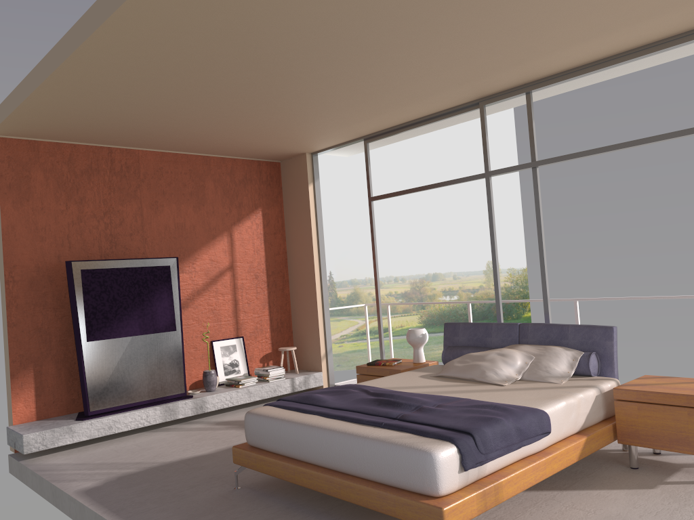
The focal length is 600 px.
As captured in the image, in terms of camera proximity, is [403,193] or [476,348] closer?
[476,348]

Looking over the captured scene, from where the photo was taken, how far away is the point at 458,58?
4811 mm

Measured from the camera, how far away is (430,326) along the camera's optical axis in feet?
81.8

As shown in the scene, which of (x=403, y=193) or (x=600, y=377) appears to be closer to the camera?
(x=600, y=377)

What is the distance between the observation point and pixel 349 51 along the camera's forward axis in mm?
4492

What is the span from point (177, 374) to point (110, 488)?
81.0 inches

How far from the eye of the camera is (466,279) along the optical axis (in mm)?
25074

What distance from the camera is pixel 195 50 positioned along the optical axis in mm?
4244

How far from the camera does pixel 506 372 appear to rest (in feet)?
15.5

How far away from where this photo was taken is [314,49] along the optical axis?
4.39 meters

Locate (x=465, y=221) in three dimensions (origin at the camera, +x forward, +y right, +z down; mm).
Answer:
(25150, 4977, -1602)

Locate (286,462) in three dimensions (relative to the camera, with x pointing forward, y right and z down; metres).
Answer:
(3.92, -0.40, 1.32)

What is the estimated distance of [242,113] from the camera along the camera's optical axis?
5889 millimetres

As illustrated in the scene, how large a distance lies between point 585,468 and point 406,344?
2072cm

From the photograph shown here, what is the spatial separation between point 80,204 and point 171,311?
4.95 ft

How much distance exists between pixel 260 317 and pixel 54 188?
2.94 m

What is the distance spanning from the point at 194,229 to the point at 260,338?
5.49 ft

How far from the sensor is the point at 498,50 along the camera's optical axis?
470cm

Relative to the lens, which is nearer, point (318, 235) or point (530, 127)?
point (530, 127)

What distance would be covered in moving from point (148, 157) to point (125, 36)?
326 centimetres

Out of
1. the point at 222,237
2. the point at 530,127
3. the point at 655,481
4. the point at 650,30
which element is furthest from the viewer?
the point at 222,237

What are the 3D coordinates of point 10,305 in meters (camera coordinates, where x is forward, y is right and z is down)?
(5.98, -3.35, 0.45)

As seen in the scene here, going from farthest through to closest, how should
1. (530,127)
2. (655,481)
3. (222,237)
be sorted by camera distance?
1. (222,237)
2. (530,127)
3. (655,481)
